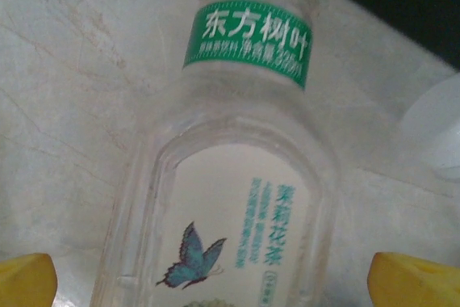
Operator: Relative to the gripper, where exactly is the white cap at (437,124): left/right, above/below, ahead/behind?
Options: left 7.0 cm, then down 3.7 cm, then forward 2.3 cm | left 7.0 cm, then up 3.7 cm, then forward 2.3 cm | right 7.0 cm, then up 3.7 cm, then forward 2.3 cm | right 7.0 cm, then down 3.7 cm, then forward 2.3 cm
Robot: right 7.0 cm, then up 3.7 cm, then forward 2.3 cm
